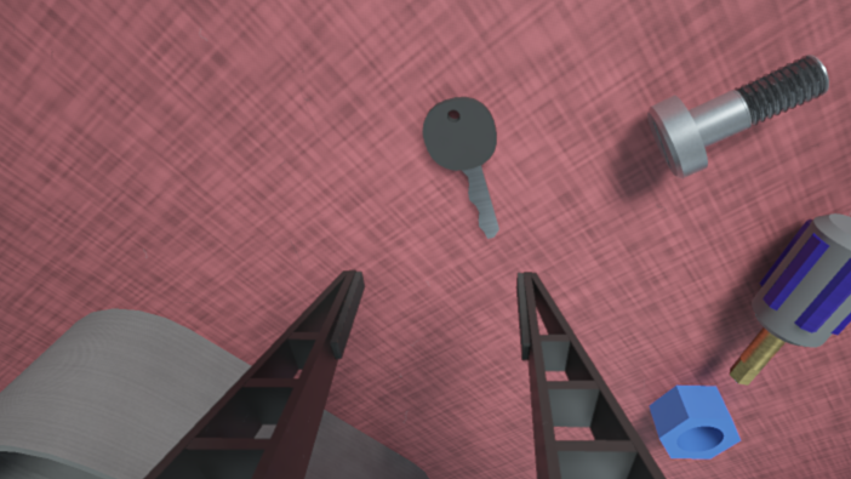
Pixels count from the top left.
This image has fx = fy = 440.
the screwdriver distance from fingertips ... 12.4 cm.
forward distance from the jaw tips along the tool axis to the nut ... 3.4 cm.
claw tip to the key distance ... 5.1 cm.
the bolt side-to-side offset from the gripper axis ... Right by 7.6 cm.
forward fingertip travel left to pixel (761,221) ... 5.1 cm.
